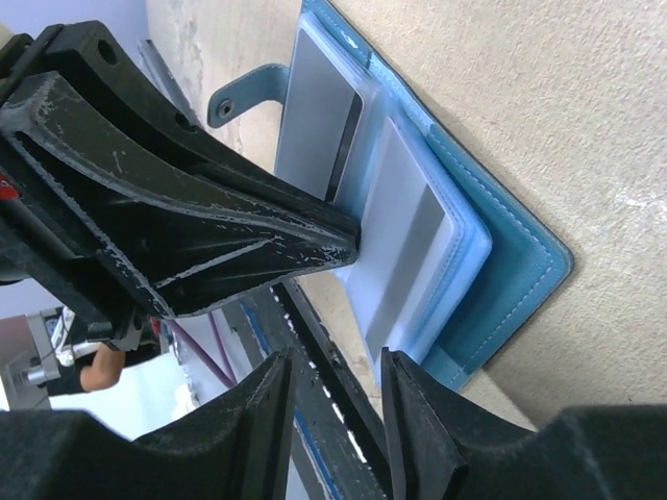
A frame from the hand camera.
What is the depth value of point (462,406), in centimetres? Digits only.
8.6
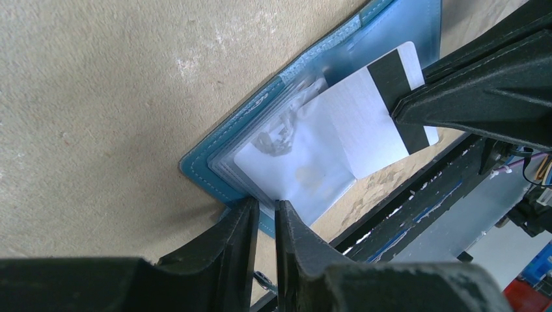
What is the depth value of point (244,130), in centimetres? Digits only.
12.2
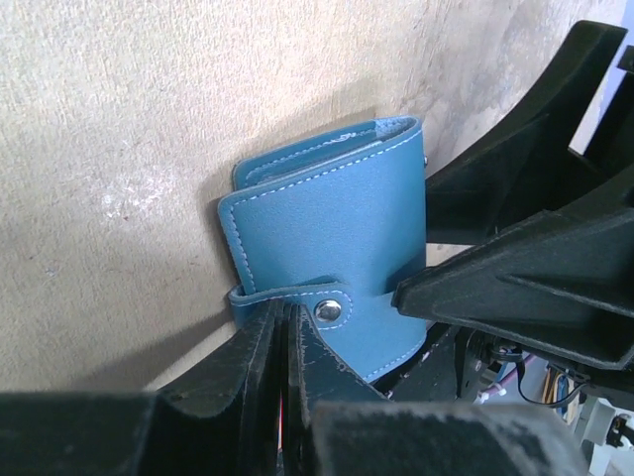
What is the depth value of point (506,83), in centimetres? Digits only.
27.7
